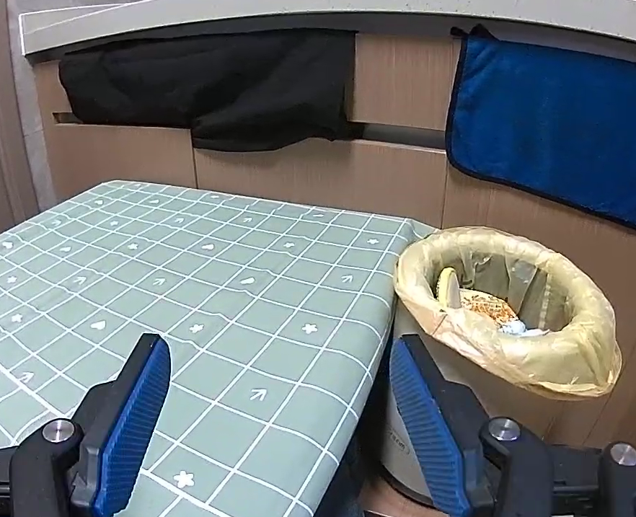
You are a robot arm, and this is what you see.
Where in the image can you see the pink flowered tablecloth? Not visible.
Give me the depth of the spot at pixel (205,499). 25.4 cm.
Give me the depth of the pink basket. Not in the image.
